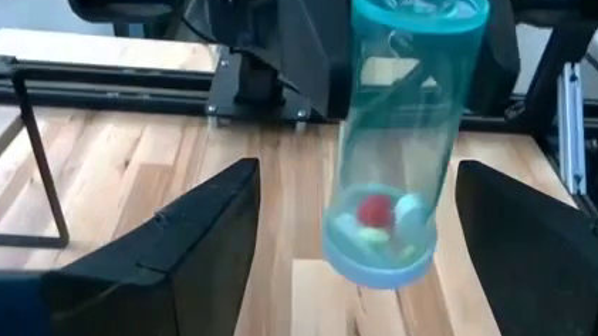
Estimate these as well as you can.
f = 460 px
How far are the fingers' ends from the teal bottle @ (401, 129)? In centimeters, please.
Approximately 2.8 cm.
